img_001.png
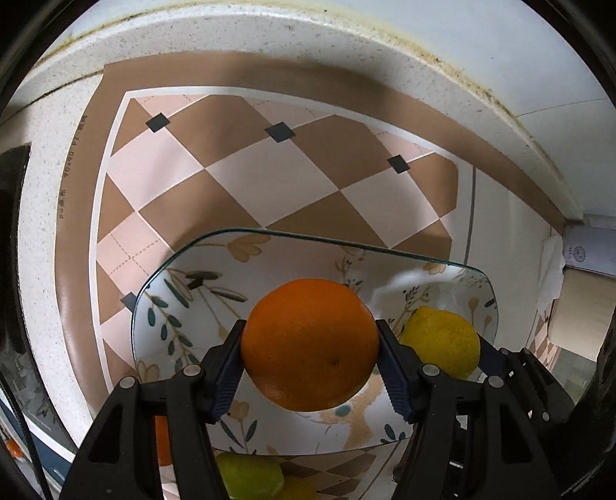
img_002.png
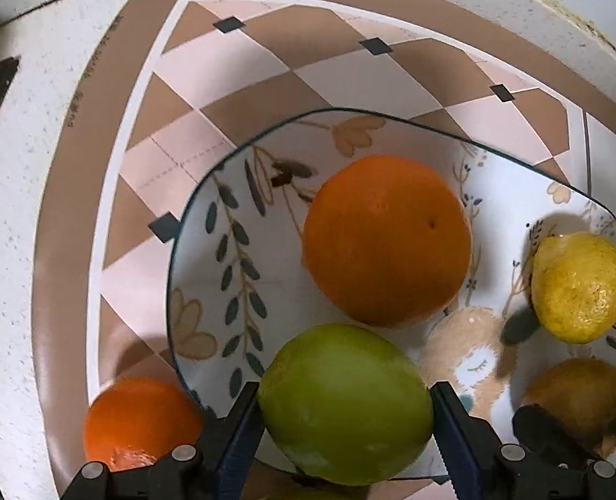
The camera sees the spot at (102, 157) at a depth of 0.144 m.
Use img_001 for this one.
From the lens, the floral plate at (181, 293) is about 0.112 m away.
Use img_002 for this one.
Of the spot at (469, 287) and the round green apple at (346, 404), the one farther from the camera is the spot at (469, 287).
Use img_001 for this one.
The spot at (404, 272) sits 0.134 m from the camera.
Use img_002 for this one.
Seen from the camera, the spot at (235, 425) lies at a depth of 0.086 m.
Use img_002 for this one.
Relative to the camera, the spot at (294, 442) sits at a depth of 0.092 m.
